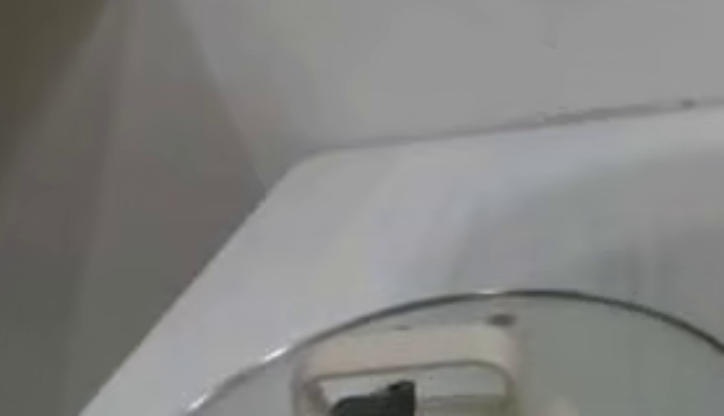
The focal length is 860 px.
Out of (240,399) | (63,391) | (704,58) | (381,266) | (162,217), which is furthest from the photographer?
(63,391)

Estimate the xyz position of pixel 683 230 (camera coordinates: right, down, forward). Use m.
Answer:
(0.189, 0.013, 0.480)

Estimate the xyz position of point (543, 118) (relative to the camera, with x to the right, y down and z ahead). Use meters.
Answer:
(0.151, -0.074, 0.697)

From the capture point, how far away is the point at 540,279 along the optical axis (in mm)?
471

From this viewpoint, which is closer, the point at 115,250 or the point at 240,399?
the point at 240,399

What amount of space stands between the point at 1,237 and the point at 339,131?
34.6cm

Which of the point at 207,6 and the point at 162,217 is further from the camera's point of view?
the point at 162,217

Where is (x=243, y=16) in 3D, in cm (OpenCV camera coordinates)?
(-9.2, -15.5, 72.7)

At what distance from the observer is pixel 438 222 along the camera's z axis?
1.879 ft

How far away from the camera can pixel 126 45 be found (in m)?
0.764

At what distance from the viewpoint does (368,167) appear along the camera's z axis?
69.9 centimetres

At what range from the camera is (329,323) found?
485 millimetres

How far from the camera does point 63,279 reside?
877mm

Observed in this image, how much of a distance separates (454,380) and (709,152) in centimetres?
33.3

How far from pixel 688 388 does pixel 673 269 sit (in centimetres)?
11.2

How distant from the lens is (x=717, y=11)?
623 mm

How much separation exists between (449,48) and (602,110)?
0.135 metres

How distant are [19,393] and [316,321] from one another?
0.572 meters

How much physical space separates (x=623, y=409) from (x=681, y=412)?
0.079 ft

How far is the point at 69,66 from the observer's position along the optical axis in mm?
784

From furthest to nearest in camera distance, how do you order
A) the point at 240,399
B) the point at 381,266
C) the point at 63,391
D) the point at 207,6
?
the point at 63,391
the point at 207,6
the point at 381,266
the point at 240,399

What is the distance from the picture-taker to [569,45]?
666 mm

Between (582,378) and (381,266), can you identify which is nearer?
(582,378)
